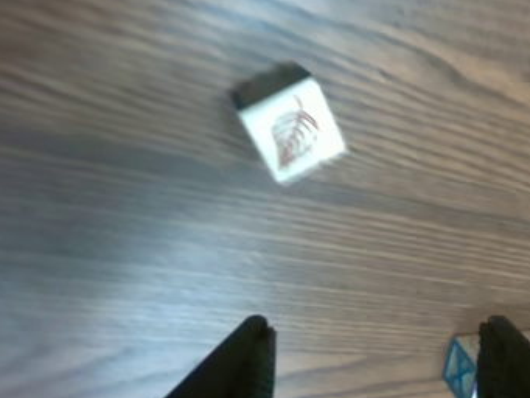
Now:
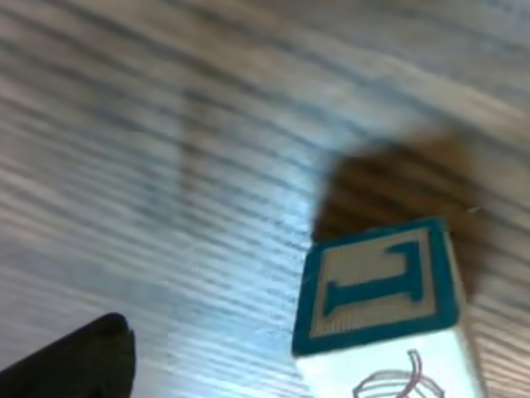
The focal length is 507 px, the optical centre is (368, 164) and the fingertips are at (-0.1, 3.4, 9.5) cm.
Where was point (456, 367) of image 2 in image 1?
[319, 103]
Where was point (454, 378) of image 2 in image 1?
[320, 111]
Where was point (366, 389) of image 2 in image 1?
[277, 127]
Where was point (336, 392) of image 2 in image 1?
[262, 132]
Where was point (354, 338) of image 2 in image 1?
[264, 91]
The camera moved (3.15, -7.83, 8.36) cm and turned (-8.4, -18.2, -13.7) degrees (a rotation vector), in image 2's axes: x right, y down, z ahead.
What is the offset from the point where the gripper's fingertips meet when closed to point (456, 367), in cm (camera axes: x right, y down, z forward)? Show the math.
In image 1: (319, 103)
Lens distortion: small
Corrected for the turn = (319, 103) rotated by (8.4, 18.2, 13.7) degrees = (508, 33)
Shift in y = 33 − 367 = -334 px
Pixels from centre = 33 − 164 = -131 px
Depth = (focal length × move down − pixels from centre × move ahead) / shift = (507 × (-7.83) − (-131) × 8.36) / (-334) = (-3969.81 − (-1095.16)) / (-334) = -2874.65 / (-334) = 8.6 cm
Right of the camera = (x − centre x) × depth / focal length = (456 − 368) × 8.6 / 507 = 1.5 cm
Down from the camera = (y − centre y) × depth / focal length = (367 − 164) × 8.6 / 507 = 3.4 cm
Offset = (right, down, depth) − fingertips = (1.5, 3.4, 8.6) − (-0.1, 3.4, 9.5) = (1.6, 0.0, -0.9) cm
Between the fingers? yes
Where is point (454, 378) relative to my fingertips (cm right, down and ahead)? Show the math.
In image 1: (320, 111)
Lens distortion: small
Corrected for the turn = (320, 111) rotated by (8.4, 18.2, 13.7) degrees = (507, 41)
Shift in y = 41 − 378 = -337 px
Pixels from centre = 41 − 164 = -123 px
Depth = (focal length × move down − pixels from centre × move ahead) / shift = (507 × (-7.83) − (-123) × 8.36) / (-337) = (-3969.81 − (-1028.28)) / (-337) = -2941.53 / (-337) = 8.7 cm
Right of the camera = (x − centre x) × depth / focal length = (454 − 368) × 8.7 / 507 = 1.5 cm
Down from the camera = (y − centre y) × depth / focal length = (378 − 164) × 8.7 / 507 = 3.7 cm
Offset = (right, down, depth) − fingertips = (1.5, 3.7, 8.7) − (-0.1, 3.4, 9.5) = (1.6, 0.3, -0.8) cm
Between the fingers? yes
